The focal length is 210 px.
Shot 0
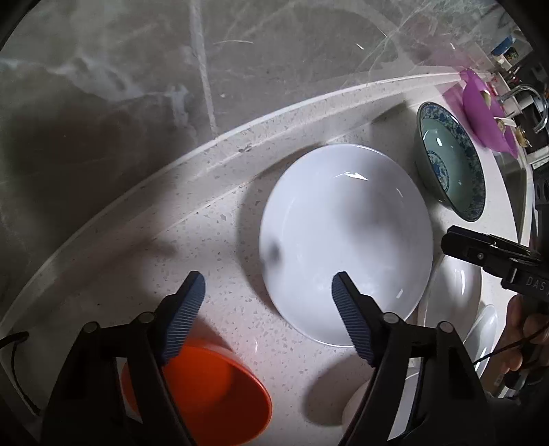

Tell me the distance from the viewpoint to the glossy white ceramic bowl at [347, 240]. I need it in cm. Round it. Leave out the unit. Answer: 18
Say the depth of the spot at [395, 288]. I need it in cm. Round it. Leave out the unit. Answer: 19
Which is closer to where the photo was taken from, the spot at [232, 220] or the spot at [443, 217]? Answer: spot at [232, 220]
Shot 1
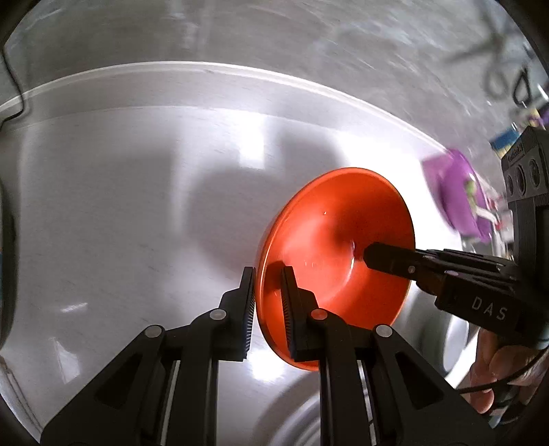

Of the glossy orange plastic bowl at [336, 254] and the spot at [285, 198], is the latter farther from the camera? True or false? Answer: true
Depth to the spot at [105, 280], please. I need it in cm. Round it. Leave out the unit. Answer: 14
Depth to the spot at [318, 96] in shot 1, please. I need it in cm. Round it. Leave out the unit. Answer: 19
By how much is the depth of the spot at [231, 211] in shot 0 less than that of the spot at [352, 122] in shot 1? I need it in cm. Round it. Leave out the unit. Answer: 4
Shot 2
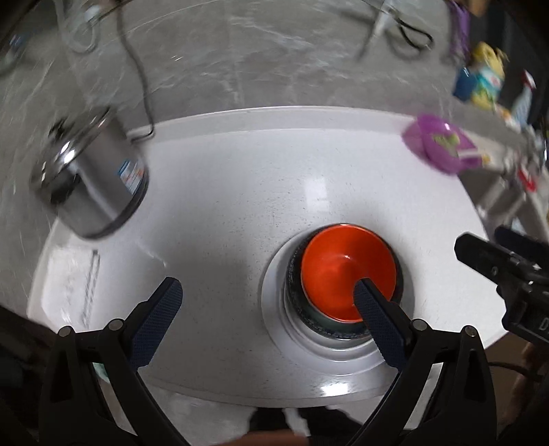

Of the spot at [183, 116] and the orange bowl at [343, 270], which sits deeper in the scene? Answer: spot at [183, 116]
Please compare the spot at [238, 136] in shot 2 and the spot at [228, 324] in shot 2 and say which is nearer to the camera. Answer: spot at [228, 324] in shot 2
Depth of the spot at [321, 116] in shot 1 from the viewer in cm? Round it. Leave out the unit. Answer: 22
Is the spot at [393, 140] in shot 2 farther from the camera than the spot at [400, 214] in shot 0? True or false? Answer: true
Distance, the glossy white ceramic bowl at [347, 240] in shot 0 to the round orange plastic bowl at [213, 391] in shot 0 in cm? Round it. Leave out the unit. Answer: 20
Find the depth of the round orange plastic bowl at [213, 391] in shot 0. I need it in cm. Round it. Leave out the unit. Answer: 16
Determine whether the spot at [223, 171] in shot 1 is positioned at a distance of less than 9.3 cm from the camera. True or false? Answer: false
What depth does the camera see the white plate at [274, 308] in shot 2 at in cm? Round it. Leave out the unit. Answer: 32
